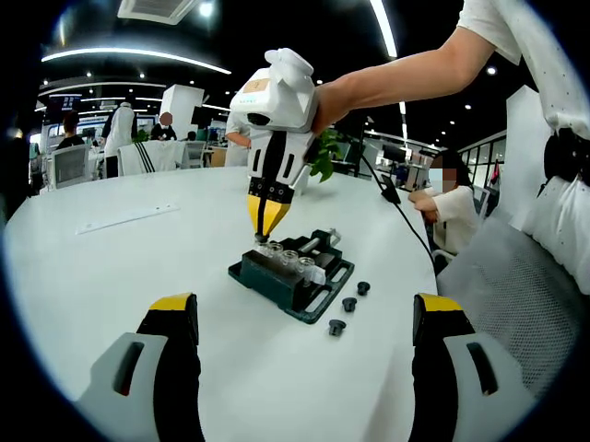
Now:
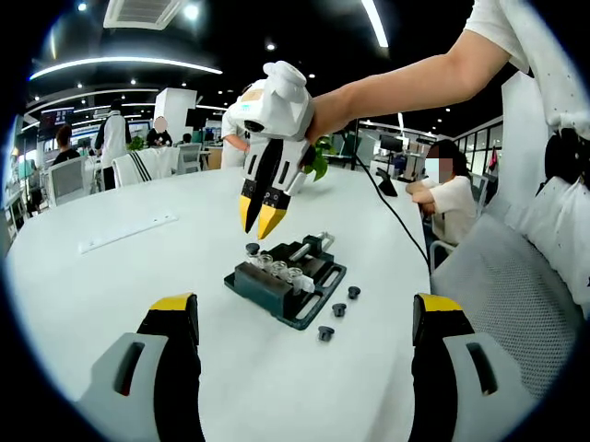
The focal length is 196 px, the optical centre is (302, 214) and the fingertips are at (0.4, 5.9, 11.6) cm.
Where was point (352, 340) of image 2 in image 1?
[360, 335]
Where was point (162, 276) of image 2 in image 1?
[162, 263]
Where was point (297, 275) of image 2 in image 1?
[309, 265]
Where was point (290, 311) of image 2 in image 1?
[299, 304]
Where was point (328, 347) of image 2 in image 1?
[338, 341]
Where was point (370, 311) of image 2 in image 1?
[378, 307]
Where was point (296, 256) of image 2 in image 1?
[305, 248]
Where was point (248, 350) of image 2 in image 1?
[252, 342]
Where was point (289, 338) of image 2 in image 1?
[297, 331]
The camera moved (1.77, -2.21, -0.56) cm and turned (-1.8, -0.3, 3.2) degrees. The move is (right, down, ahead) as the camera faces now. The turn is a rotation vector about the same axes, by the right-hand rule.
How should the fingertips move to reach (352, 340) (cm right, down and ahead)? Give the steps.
Match in image 1: (360, 335)
Lens distortion: too large to triangulate
Estimated depth ≈ 19.0 cm
Right of the camera ≈ 5.9 cm
Down from the camera ≈ 14.8 cm
From the fingertips = (right, down, depth) − fingertips = (5.9, 14.8, 19.0) − (0.4, 5.9, 11.6) = (5.5, 8.9, 7.4) cm
Is that point where the fingertips would close? no
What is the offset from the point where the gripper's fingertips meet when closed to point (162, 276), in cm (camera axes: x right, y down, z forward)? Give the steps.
Match in image 1: (162, 263)
Lens distortion: too large to triangulate
Estimated depth ≈ 23.9 cm
Right of the camera ≈ -22.1 cm
Down from the camera ≈ 9.8 cm
From the fingertips = (right, down, depth) − fingertips = (-22.1, 9.8, 23.9) − (0.4, 5.9, 11.6) = (-22.5, 3.9, 12.3) cm
Is that point where the fingertips would close? no
